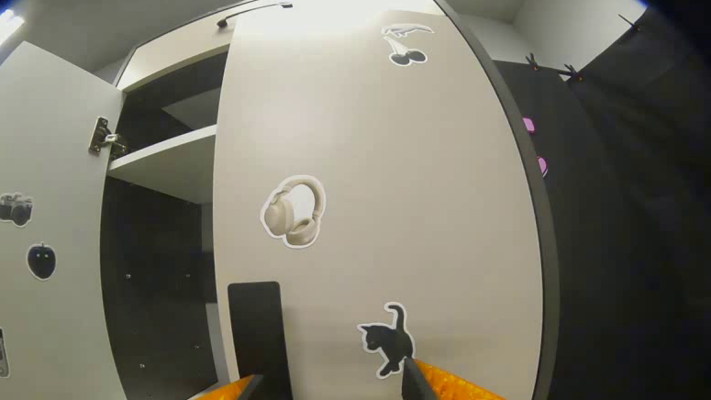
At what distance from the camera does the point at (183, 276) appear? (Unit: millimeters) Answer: About 551 millimetres.
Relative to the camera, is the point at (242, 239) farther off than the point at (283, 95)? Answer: No.
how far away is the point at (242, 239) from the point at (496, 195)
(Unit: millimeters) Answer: About 207 millimetres.
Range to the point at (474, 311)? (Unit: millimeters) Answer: About 195 millimetres.
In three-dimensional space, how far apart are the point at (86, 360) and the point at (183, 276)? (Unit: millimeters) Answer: About 331 millimetres.
